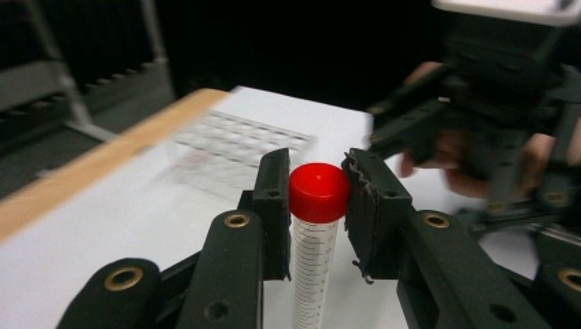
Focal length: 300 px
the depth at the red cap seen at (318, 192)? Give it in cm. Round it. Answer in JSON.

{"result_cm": 9}

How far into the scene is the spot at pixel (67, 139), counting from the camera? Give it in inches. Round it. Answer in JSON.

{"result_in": 60}

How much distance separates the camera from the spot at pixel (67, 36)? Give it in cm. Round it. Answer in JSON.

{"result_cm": 179}

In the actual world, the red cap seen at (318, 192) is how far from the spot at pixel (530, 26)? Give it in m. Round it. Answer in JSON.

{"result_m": 0.12}

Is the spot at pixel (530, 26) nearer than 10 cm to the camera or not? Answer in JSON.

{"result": false}

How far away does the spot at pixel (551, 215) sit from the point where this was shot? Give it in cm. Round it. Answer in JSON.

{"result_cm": 15}

